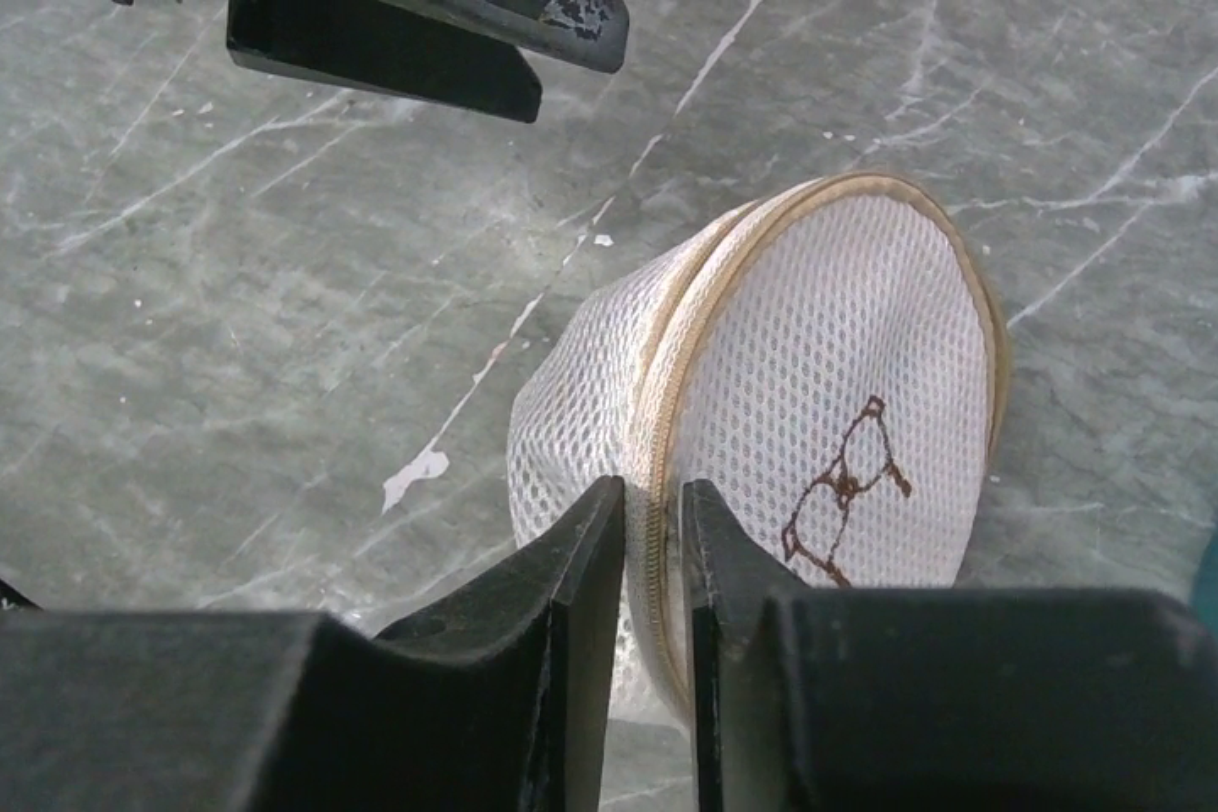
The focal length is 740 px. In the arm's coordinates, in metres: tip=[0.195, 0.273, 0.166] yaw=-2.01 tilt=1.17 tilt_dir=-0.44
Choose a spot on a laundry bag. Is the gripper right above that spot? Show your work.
Laundry bag: pixel (782, 367)
Going straight down, the gripper lands at: (657, 501)
Error right in the image ≈ 0.030 m
Error up in the image ≈ 0.036 m
Image right, in the arm's axes = (cos(yaw), sin(yaw)) = (cos(-2.01), sin(-2.01)) = (-0.425, -0.905)
Image up, in the arm's axes = (-sin(yaw), cos(yaw)) = (0.905, -0.425)
Move = error right × image right + error up × image up = 0.030 × (-0.425, -0.905) + 0.036 × (0.905, -0.425) = (0.020, -0.042) m
Target = tip + move = (0.195, 0.273) + (0.020, -0.042) = (0.215, 0.231) m
Distance to move = √(0.020² + (-0.042)²) = 0.047 m
Lined up (within 0.02 m)? 0.047 ≥ 0.02, so no
